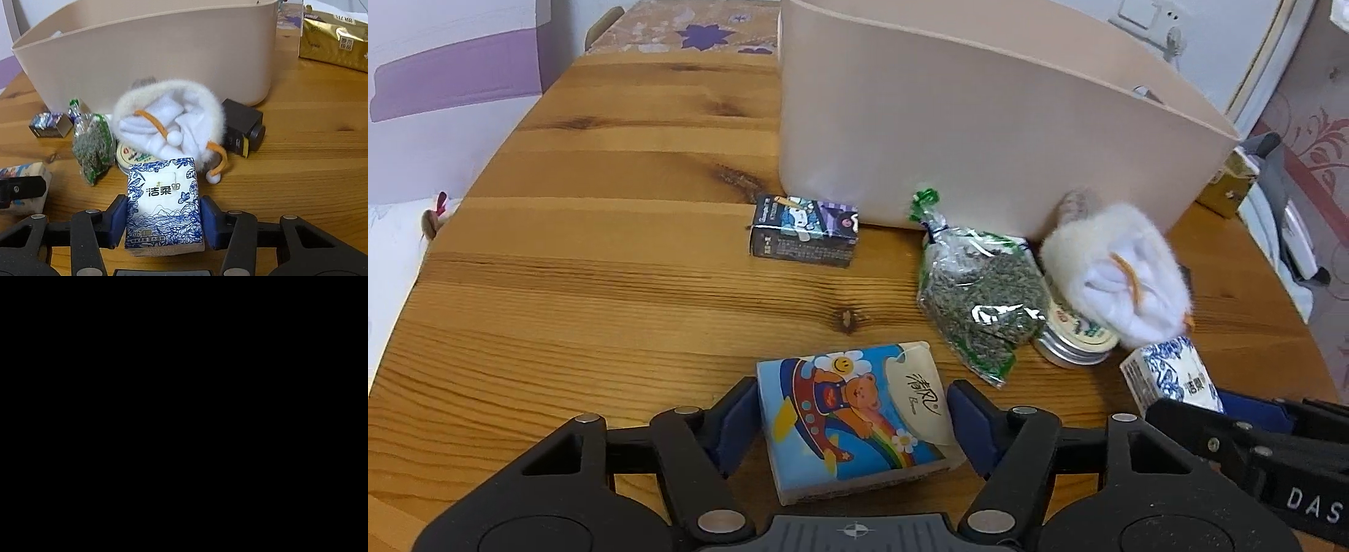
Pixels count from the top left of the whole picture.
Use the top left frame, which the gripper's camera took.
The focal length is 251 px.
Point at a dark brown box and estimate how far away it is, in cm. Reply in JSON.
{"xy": [244, 126], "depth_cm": 20.2}
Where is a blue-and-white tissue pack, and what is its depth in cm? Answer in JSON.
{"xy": [165, 206], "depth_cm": 13.6}
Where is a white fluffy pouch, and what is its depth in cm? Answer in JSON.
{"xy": [170, 119], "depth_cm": 20.6}
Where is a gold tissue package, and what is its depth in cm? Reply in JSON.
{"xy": [340, 41], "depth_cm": 26.0}
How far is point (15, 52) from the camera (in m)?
0.224
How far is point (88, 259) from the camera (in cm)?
6.4
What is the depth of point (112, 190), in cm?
22.2
